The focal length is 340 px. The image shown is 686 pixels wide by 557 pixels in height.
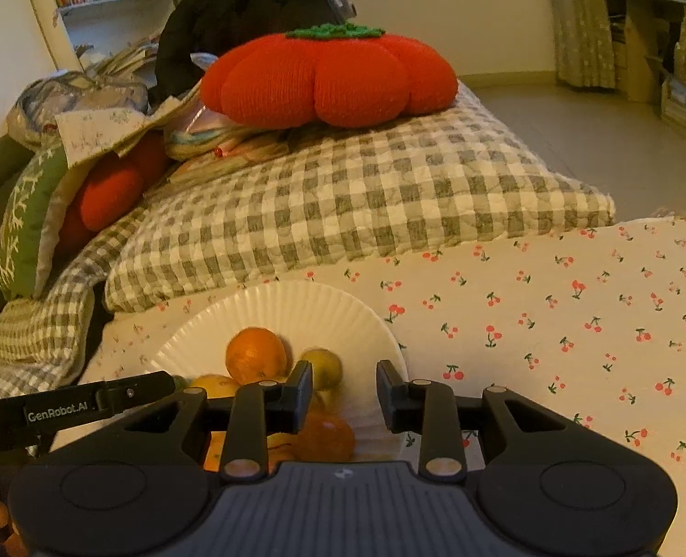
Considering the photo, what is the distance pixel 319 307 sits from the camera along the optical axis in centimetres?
23.7

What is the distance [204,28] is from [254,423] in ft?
3.93

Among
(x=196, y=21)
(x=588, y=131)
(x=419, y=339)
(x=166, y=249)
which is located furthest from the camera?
(x=588, y=131)

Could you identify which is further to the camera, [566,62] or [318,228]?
[566,62]

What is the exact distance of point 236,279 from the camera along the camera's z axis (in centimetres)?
34.3

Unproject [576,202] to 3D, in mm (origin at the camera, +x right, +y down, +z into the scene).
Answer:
(219, -73, 260)

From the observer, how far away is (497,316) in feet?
0.76

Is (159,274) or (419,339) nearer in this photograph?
(419,339)

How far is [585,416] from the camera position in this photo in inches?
6.21

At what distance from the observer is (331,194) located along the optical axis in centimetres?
31.3

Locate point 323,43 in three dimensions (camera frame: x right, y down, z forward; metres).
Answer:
(-0.025, -0.299, 0.358)

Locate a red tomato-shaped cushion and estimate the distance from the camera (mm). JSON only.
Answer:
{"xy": [332, 79], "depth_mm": 331}

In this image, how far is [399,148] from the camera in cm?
32.3

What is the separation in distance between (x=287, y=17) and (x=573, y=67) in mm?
1675

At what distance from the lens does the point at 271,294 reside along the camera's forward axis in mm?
256

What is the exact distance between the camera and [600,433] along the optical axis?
0.479ft

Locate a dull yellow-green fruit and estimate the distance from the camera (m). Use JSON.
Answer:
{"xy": [325, 368], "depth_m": 0.203}

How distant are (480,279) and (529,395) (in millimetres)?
104

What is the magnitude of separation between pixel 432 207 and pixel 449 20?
1985 mm
